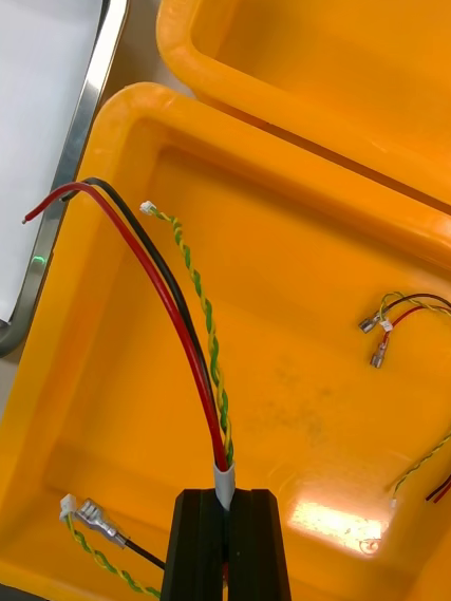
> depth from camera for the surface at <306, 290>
Estimated at 27.3 cm.
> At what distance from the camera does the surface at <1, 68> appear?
It's 24.6 cm away.
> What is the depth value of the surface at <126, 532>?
It's roughly 31.0 cm from the lens.
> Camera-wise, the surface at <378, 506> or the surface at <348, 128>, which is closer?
The surface at <348, 128>, I think.
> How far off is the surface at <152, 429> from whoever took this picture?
Maybe 30.1 cm.
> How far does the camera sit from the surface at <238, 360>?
About 28.6 cm from the camera.
